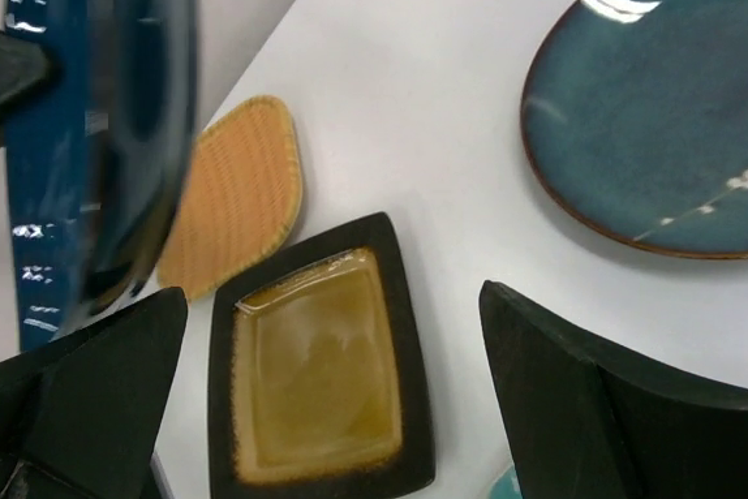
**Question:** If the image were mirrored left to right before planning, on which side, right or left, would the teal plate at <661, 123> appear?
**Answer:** Left.

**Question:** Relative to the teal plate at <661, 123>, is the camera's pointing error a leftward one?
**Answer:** Yes.

